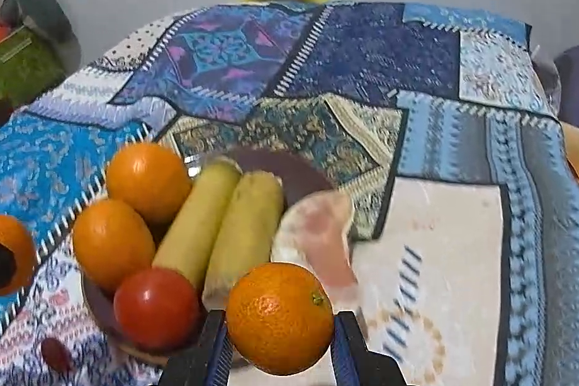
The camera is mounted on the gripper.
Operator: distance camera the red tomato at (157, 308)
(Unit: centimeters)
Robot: Close to 20 centimeters.
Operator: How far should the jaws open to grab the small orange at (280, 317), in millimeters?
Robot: Maybe 31 millimeters.
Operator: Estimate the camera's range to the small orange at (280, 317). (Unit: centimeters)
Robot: Looks like 10 centimeters.
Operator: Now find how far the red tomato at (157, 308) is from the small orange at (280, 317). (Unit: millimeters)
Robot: About 116 millimeters, straight-line.
